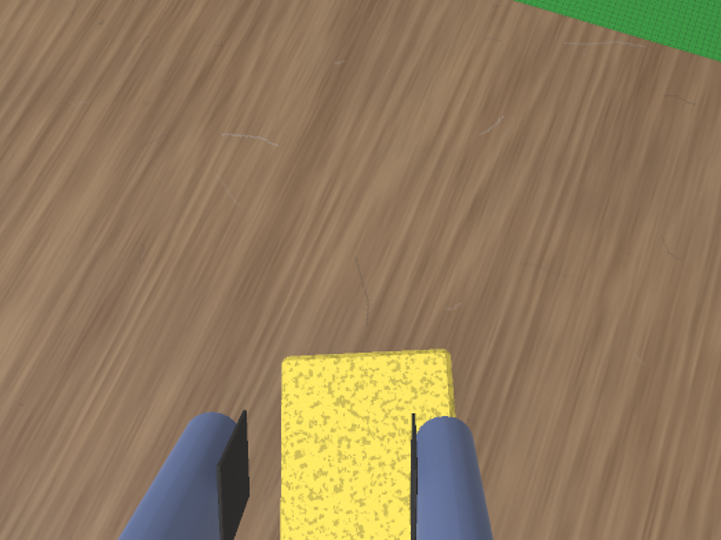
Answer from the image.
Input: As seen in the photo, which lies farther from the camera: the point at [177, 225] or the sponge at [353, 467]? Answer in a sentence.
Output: Of the point at [177, 225] and the sponge at [353, 467], the one with the larger depth is the point at [177, 225].
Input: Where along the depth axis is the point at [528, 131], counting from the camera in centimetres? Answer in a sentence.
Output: Seen from the camera, the point at [528, 131] lies at a depth of 31.7 cm.
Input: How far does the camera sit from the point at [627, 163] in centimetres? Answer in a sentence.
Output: Looking through the camera, the point at [627, 163] is about 30.9 cm away.
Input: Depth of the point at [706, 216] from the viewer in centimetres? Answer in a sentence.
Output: From the lens, the point at [706, 216] is about 29.9 cm away.
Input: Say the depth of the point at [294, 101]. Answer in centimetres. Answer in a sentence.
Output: The point at [294, 101] is at a depth of 32.8 cm.
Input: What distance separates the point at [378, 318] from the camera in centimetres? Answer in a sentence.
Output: Looking through the camera, the point at [378, 318] is about 29.1 cm away.
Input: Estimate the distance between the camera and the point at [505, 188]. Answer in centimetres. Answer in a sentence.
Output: The distance from the camera to the point at [505, 188] is 30.8 cm.
